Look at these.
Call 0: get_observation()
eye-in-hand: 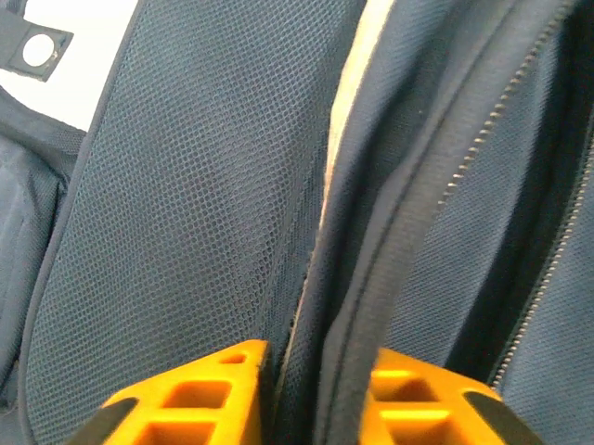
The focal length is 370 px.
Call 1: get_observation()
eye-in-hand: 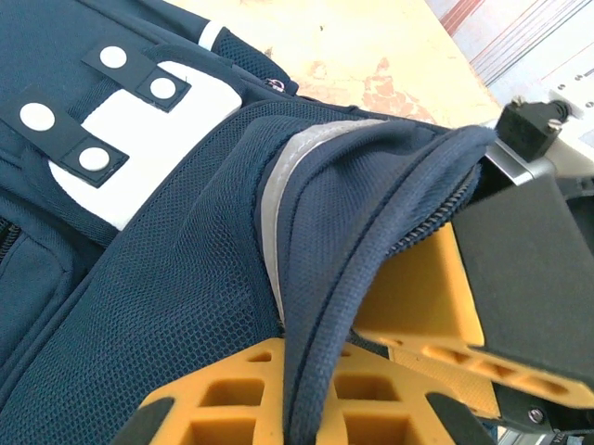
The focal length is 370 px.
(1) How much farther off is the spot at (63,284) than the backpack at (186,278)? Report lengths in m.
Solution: Depth difference is 0.030 meters.
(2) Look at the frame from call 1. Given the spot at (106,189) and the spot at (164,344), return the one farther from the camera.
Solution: The spot at (106,189).
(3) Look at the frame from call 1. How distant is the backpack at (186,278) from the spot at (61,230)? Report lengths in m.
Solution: Straight line: 0.086 meters.
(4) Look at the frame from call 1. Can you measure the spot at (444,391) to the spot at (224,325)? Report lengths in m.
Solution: Roughly 0.075 meters in a straight line.
